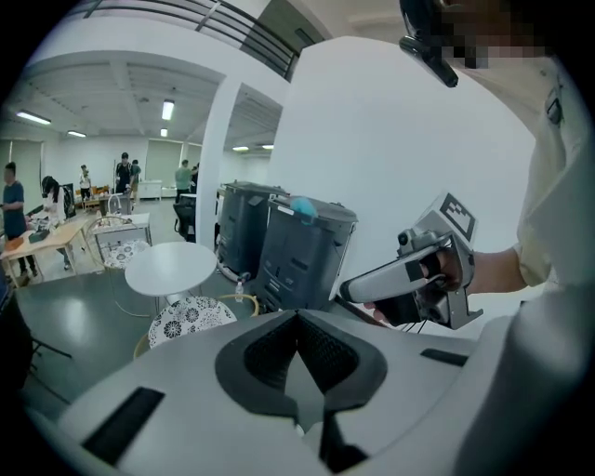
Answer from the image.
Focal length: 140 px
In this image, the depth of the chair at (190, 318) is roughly 56.5 centimetres.
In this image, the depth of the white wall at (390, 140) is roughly 107.1 centimetres.
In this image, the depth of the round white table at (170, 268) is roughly 57.7 centimetres.
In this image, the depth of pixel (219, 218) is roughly 253.2 centimetres.
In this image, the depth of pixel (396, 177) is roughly 110.6 centimetres.
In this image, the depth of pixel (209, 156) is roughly 152.3 centimetres.
